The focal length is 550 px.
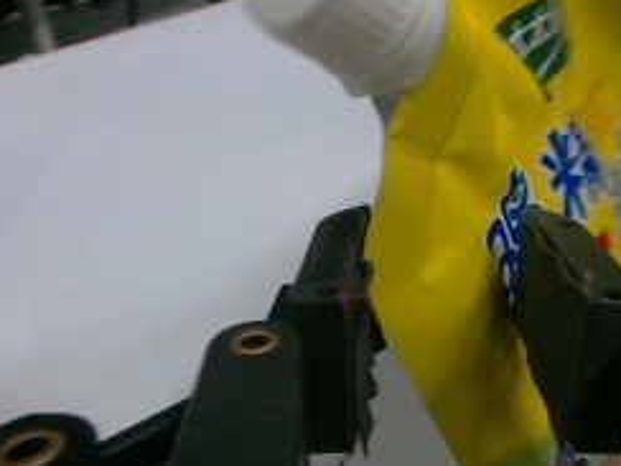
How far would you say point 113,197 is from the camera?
319mm

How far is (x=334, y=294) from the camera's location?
0.260 ft

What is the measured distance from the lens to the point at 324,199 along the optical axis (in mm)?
319

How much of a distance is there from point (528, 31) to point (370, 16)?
5.3 centimetres

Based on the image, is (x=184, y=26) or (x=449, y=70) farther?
(x=184, y=26)

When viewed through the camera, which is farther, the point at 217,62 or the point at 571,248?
the point at 217,62

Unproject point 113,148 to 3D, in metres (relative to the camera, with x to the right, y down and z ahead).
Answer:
(-0.117, -0.051, 0.357)

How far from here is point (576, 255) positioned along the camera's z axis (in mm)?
78

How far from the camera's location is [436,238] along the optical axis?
96 millimetres

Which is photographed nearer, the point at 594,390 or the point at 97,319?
the point at 594,390

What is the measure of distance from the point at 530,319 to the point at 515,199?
2.2 centimetres

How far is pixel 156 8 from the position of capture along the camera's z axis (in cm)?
234.4

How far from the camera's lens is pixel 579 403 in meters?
0.071

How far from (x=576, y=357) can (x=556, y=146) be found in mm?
69

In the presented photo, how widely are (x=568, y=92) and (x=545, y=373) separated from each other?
77 mm

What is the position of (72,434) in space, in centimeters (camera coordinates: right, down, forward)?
(-2.5, 2.1, 6.2)

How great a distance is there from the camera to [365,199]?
1.046 ft

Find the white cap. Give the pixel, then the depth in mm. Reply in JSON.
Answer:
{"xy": [347, 1], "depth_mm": 77}
